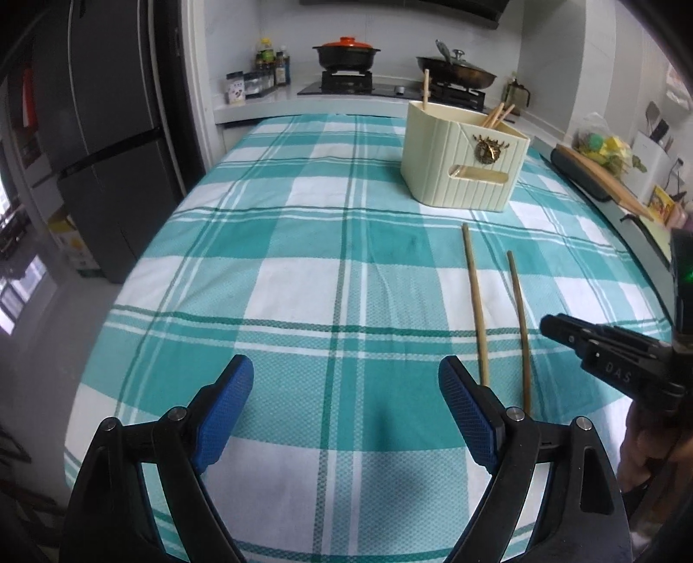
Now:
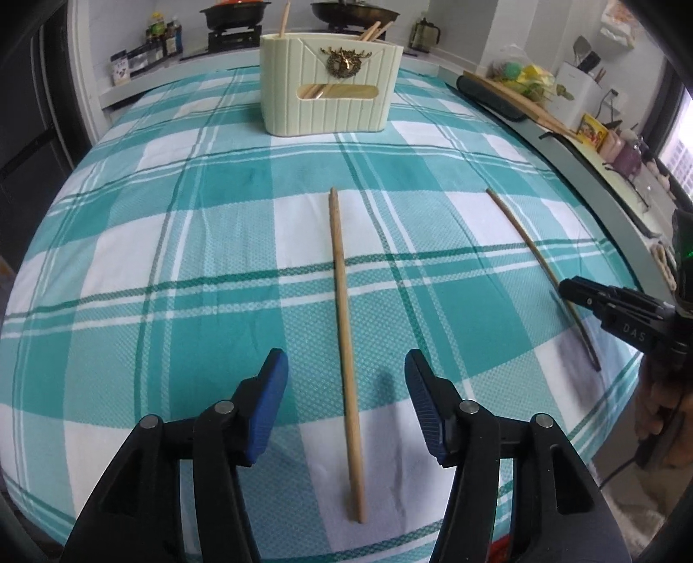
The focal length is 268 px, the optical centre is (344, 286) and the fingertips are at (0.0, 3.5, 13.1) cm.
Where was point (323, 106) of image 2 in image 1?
[466, 186]
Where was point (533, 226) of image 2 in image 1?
[612, 309]
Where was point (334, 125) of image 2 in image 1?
[470, 203]
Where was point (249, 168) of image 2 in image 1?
[410, 234]
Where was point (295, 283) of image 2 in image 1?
[462, 343]
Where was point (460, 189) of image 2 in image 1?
[563, 275]
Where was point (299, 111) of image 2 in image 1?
[446, 187]
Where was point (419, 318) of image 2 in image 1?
[540, 379]
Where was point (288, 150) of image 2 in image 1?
[437, 222]
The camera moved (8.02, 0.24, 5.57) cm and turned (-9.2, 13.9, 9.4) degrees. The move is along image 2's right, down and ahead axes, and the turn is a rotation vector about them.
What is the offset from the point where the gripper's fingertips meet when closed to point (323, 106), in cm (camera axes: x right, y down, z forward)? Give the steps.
In image 1: (466, 186)
Lens distortion: too large to triangulate
Depth by eye ≈ 25.0 cm
Right of the camera ≈ -2.3 cm
Down from the camera ≈ -20.1 cm
From the fingertips = (right, down, depth) - fingertips = (-2.3, -20.1, 25.0) - (0.0, 3.5, 13.1) = (-2.3, -23.6, 11.9) cm
Between the fingers? no
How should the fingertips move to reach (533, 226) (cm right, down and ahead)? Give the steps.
In image 1: (612, 309)
Lens distortion: too large to triangulate
Depth by eye ≈ 24.0 cm
Right of the camera ≈ 21.2 cm
Down from the camera ≈ -6.7 cm
From the fingertips = (right, down, depth) - fingertips = (21.2, -6.7, 24.0) - (0.0, 3.5, 13.1) = (21.2, -10.2, 10.9) cm
Between the fingers? no
